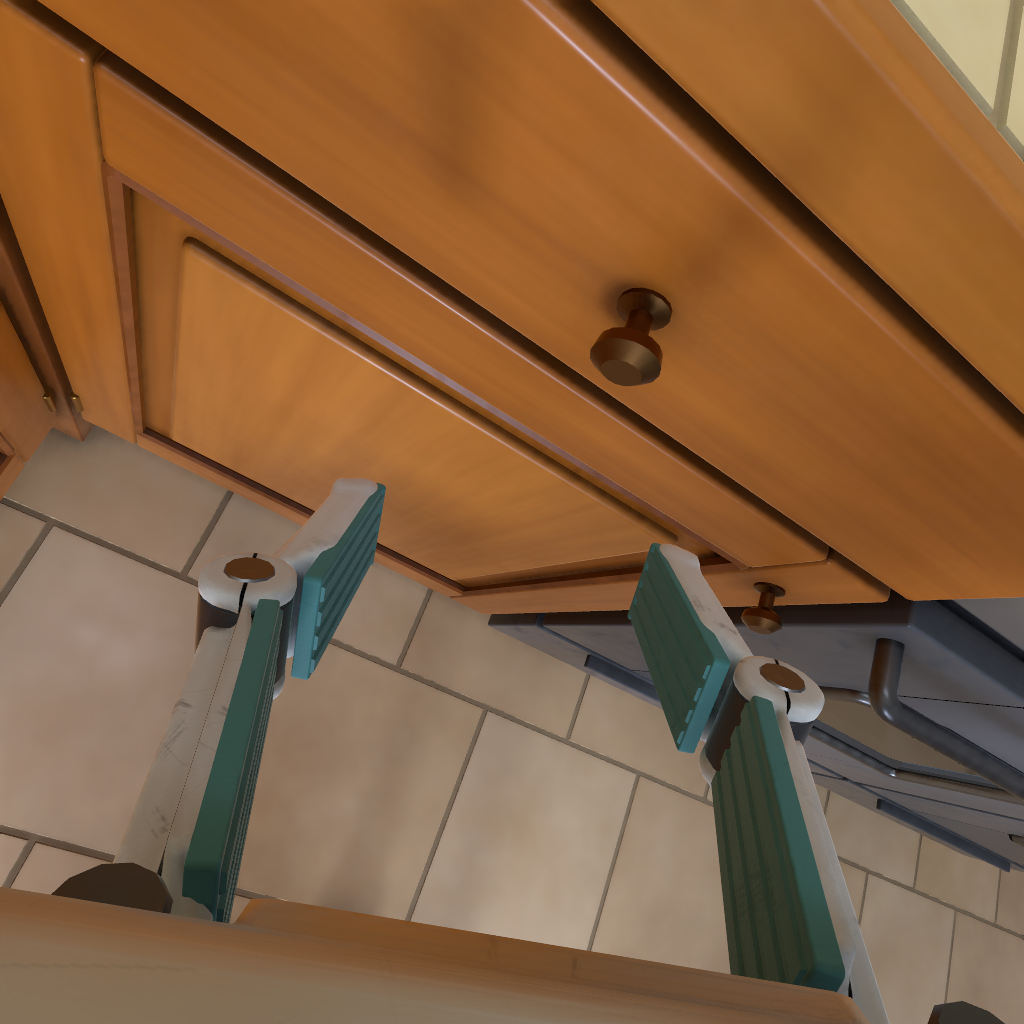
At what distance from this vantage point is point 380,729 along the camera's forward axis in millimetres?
974

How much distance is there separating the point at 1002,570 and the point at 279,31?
39.5cm

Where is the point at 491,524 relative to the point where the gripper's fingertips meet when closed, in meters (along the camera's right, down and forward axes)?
(-0.018, -0.006, 0.405)

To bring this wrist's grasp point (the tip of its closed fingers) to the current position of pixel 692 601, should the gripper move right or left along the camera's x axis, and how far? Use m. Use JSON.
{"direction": "right", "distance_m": 0.043}

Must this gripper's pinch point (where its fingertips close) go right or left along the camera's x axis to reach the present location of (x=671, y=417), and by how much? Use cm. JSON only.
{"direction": "right", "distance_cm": 7.8}

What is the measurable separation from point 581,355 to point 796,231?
0.113 m

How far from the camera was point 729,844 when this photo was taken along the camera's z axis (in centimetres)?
11.2

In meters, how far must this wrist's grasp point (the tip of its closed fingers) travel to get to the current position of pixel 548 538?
0.386

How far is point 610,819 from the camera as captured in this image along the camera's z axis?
44.63 inches

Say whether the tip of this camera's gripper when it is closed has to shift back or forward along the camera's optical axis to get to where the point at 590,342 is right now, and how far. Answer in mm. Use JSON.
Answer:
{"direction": "forward", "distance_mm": 120}

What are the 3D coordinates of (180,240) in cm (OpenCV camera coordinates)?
(-18.0, -14.7, 35.9)

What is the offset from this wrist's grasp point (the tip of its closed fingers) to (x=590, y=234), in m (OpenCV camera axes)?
(0.028, -0.116, 0.064)

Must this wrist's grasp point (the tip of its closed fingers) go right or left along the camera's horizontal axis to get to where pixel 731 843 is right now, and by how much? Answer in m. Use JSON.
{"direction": "right", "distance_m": 0.037}

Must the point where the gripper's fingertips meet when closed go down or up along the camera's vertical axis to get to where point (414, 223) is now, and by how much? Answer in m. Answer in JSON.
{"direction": "up", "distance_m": 0.132}

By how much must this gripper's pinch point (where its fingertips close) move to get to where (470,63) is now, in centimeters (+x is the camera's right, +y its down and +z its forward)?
(-1.2, -14.9, 2.2)

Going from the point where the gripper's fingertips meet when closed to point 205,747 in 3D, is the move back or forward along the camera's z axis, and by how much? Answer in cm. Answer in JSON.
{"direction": "back", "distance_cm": 8.9}

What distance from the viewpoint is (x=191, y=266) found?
36.1cm

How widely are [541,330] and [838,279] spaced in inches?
4.86

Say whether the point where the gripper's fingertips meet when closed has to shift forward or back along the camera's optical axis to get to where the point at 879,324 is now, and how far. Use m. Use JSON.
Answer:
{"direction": "forward", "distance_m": 0.055}

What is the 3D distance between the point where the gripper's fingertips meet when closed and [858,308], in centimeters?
15.5
